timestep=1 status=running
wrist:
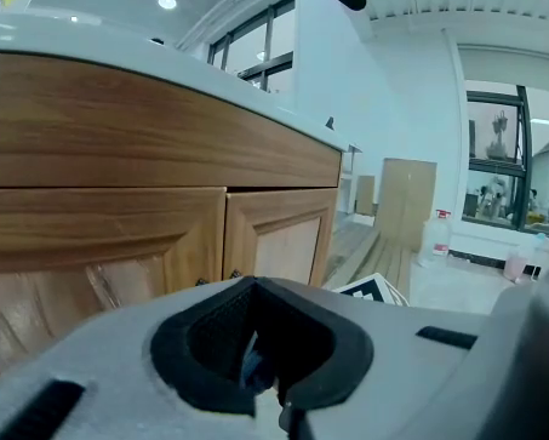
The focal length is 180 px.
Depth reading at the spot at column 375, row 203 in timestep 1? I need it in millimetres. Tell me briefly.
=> About 2122 millimetres from the camera.
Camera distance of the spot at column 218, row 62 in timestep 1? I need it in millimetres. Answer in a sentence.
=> It's 3853 millimetres away.
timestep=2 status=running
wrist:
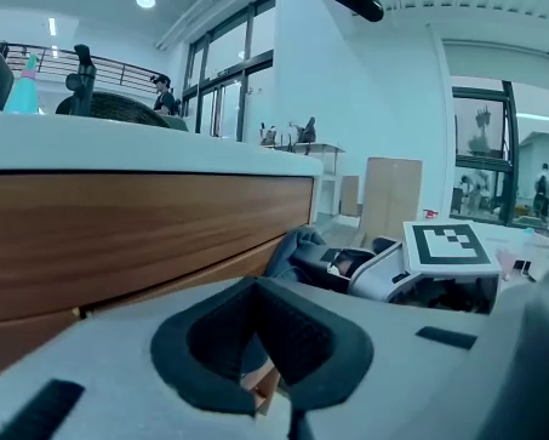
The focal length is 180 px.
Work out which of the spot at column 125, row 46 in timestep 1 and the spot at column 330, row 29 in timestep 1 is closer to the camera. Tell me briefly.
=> The spot at column 125, row 46 in timestep 1, it seems.
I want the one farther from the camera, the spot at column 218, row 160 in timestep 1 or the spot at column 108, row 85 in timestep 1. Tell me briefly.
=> The spot at column 218, row 160 in timestep 1, I'd say.
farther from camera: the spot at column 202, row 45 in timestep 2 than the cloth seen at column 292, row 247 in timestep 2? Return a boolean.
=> True
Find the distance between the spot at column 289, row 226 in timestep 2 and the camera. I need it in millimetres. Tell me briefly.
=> Depth: 240 millimetres.
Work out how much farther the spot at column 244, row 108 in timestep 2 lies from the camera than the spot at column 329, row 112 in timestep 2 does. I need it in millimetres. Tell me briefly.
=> 1093 millimetres farther.
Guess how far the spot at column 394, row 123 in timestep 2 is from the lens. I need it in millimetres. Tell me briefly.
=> 1738 millimetres from the camera.
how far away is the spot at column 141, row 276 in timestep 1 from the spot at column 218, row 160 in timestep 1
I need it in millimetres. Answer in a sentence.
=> I'd say 108 millimetres.
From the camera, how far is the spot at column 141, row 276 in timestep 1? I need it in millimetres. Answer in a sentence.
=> It's 111 millimetres away.
